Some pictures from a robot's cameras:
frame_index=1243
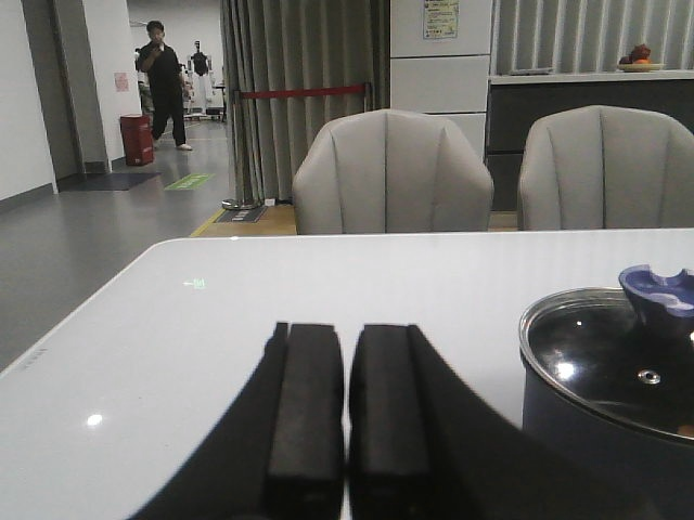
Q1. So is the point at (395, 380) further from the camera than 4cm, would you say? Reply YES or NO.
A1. YES

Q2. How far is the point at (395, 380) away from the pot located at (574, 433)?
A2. approximately 25.2cm

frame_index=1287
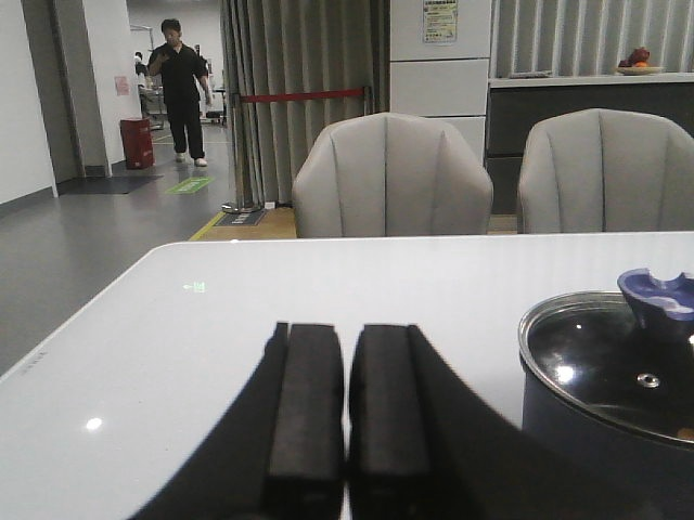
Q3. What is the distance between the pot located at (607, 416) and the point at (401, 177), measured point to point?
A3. approximately 109.0cm

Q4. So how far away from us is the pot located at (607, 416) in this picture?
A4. approximately 28.2cm

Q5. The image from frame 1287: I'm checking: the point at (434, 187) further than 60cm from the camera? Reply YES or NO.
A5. YES

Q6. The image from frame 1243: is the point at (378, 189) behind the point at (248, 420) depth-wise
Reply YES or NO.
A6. YES

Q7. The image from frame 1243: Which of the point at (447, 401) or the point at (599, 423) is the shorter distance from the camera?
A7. the point at (447, 401)

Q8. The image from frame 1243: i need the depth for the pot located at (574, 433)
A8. approximately 29.8cm

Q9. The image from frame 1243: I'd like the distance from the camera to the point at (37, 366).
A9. approximately 50.2cm

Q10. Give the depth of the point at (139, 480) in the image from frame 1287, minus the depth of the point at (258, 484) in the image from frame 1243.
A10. 30.9cm

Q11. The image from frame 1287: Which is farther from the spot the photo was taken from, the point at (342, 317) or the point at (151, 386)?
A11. the point at (342, 317)

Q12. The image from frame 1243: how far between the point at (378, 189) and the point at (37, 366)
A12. approximately 95.5cm

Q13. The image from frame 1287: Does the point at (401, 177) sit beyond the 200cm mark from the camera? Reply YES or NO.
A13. NO

